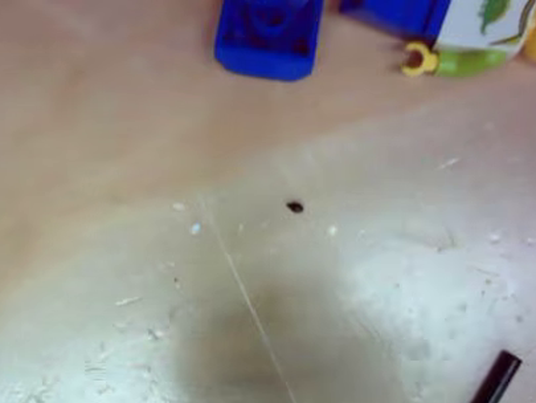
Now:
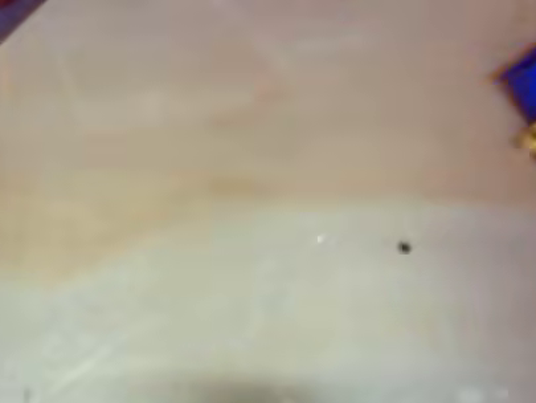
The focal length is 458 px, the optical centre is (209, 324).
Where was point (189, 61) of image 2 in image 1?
out of view
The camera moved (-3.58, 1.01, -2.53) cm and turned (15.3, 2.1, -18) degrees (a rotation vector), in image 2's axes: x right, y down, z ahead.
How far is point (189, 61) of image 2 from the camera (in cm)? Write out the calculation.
Same point in image 1: out of view, so can't triangulate
Depth by eye ~ 16.7 cm
